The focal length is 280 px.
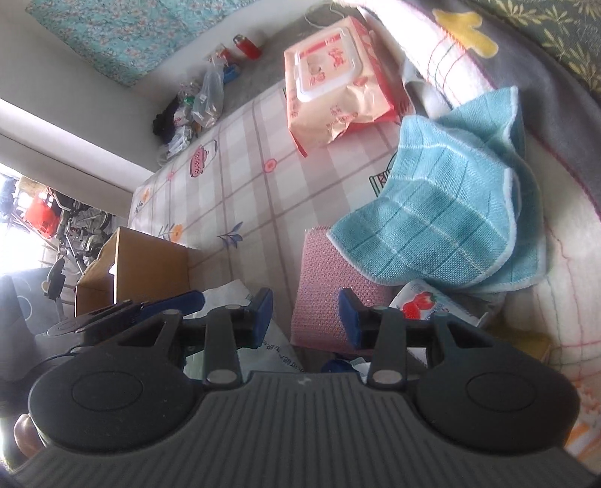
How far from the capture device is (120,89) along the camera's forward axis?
60.39 inches

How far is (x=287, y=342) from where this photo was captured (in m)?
0.26

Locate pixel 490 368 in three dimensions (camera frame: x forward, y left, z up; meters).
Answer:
(0.054, -0.047, -0.035)

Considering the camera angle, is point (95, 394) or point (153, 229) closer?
point (95, 394)

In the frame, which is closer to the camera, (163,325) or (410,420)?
(410,420)

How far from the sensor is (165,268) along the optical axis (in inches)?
14.56

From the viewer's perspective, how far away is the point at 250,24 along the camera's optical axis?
1441 mm

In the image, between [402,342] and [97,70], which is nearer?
[402,342]

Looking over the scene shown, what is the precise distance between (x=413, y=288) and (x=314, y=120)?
19.3 centimetres

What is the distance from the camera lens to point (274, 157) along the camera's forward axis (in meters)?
0.37

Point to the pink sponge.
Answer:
[330,296]

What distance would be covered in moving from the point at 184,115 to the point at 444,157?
184.2 cm

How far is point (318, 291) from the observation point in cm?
24.8

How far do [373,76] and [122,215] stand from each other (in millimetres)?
2046

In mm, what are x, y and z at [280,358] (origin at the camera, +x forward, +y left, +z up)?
(229, 22, -113)

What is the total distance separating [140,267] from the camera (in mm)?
335

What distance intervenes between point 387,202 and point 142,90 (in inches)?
85.49

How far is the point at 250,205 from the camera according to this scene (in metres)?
0.37
